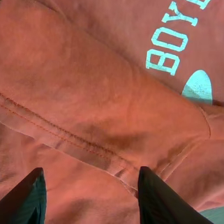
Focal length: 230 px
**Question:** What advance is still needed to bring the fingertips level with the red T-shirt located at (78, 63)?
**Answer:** 0.088 m.

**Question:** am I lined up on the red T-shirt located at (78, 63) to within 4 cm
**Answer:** Yes.

